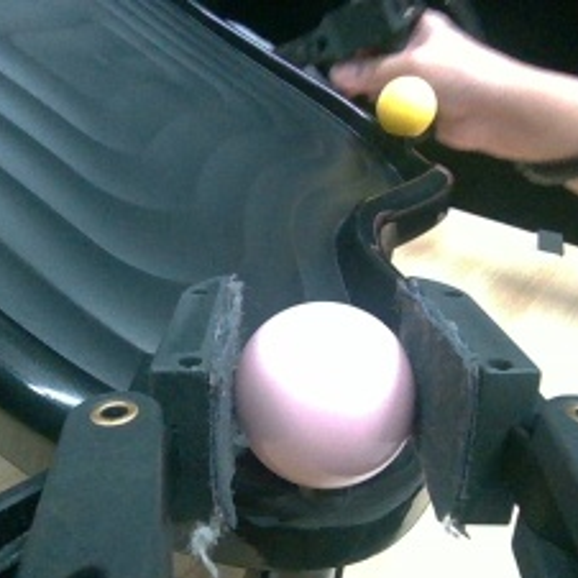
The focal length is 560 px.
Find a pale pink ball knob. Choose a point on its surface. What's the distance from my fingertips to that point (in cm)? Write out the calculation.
Where the fingertips would meet: pixel (315, 344), depth ≈ 11.4 cm
Pale pink ball knob: pixel (310, 443), depth ≈ 8.0 cm
Forward = object depth - fingertip depth = 8.0 - 11.4 = -3.4 cm
Right of the fingertips ≈ -0.4 cm
Down from the fingertips ≈ 1.2 cm
Straight-line distance = √(forward² + right² + down²) = √((-3.4)² + (-0.4)² + 1.2²) = 3.6 cm
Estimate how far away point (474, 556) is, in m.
0.224
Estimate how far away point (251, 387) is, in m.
0.086
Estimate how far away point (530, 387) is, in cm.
7.0
